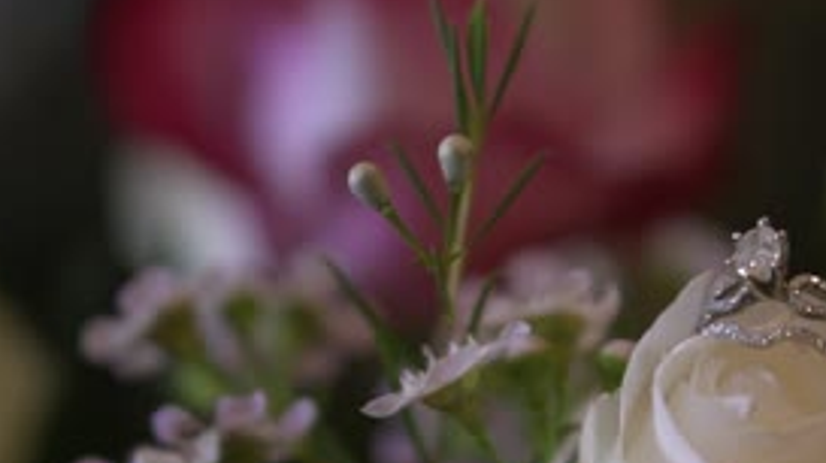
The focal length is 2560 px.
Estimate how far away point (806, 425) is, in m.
0.26
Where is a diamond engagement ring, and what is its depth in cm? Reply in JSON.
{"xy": [785, 304], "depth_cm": 27.0}
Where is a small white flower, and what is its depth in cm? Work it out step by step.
Pixel: (449, 370)
Edges: (364, 413), (531, 331)
Size in the image = sqrt((531 - 364)**2 + (413 - 331)**2) = 186 px
True size ~ 1.9 cm
Depth = focal length * true size / size in the image = 2560 * 1.9 / 186 = 26.2 cm
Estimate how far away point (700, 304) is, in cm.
26.2
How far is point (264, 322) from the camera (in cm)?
33.9
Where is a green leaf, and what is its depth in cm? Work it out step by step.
Pixel: (512, 59)
Edges: (491, 116), (534, 4)
Size in the image = sqrt((534 - 491)**2 + (116 - 4)**2) = 120 px
True size ~ 1.3 cm
Depth = focal length * true size / size in the image = 2560 * 1.3 / 120 = 27.7 cm
